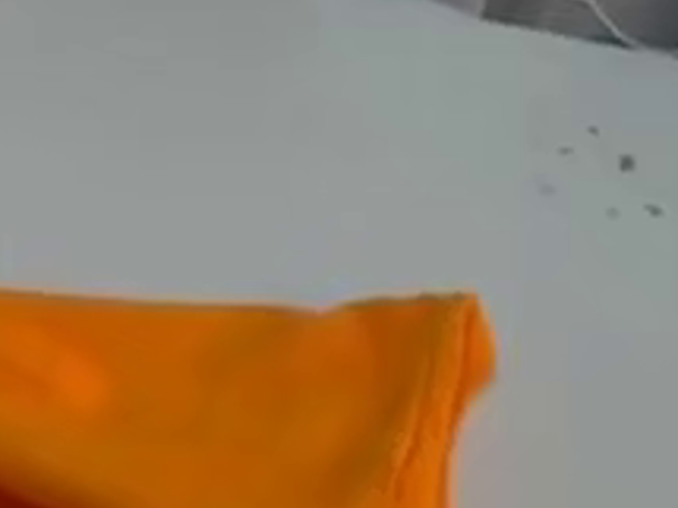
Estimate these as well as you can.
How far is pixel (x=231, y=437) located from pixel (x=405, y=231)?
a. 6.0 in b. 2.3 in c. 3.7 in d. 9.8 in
a
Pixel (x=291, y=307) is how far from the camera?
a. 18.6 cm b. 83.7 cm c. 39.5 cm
c
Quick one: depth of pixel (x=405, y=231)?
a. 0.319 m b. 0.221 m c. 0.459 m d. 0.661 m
c
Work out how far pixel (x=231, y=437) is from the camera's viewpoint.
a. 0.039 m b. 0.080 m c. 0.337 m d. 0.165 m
c
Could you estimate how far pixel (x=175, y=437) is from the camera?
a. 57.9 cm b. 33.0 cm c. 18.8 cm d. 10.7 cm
b
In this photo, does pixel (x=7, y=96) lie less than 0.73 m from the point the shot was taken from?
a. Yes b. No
a
